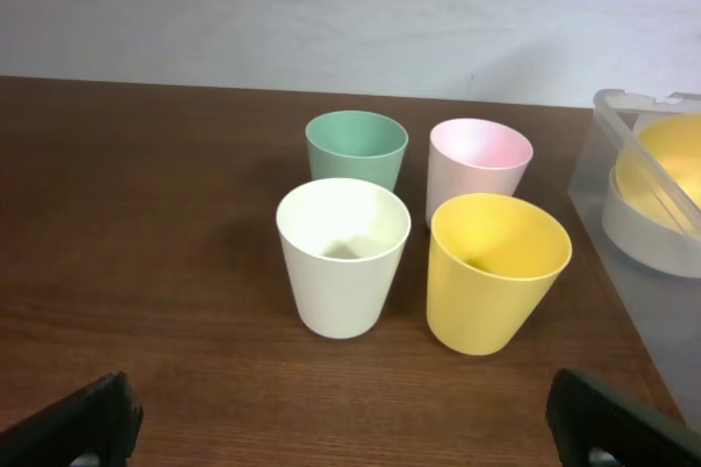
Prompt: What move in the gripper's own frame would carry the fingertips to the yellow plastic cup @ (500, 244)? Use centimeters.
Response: Right: 10.2 cm, down: 5.6 cm, forward: 18.6 cm

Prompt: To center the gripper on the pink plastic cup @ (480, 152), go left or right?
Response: Right

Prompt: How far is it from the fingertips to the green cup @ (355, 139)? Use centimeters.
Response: 29.6 cm

